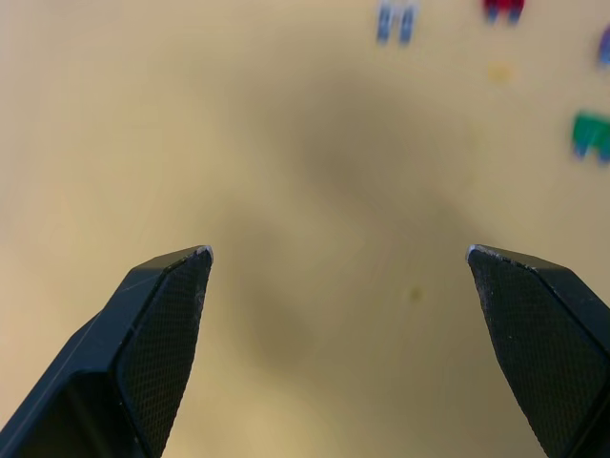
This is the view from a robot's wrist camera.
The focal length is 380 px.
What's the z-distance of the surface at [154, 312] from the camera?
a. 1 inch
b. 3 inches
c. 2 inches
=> b
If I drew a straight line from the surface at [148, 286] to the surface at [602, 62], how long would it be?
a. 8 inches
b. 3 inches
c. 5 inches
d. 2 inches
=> a
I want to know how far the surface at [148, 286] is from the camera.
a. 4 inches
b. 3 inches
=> b
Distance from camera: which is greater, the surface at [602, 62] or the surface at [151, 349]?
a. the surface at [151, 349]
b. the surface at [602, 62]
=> b
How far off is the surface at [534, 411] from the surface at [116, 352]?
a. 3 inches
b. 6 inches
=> a
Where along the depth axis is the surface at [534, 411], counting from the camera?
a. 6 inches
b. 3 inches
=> b
